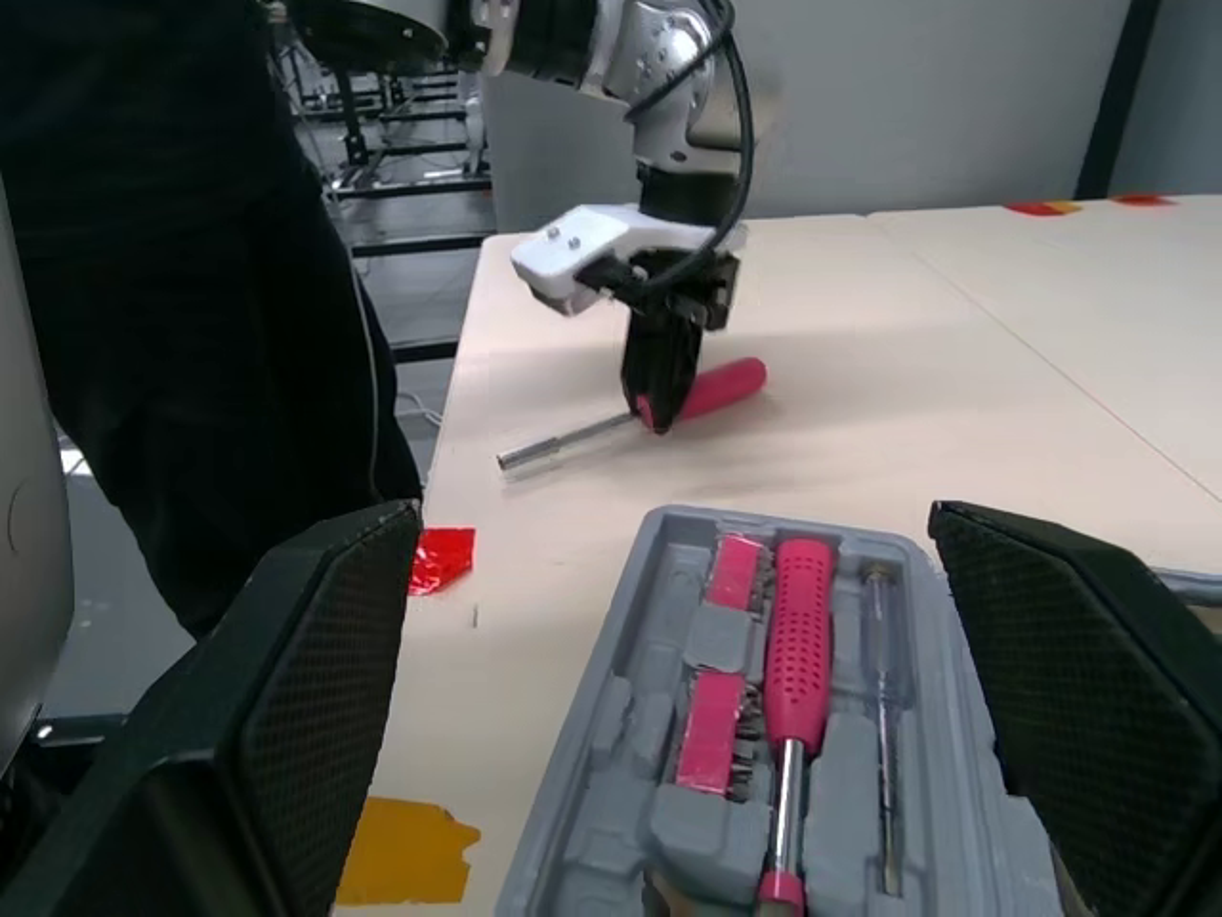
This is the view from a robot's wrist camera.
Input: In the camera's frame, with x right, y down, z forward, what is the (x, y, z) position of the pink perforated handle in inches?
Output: (2.7, 2.6, 10.6)
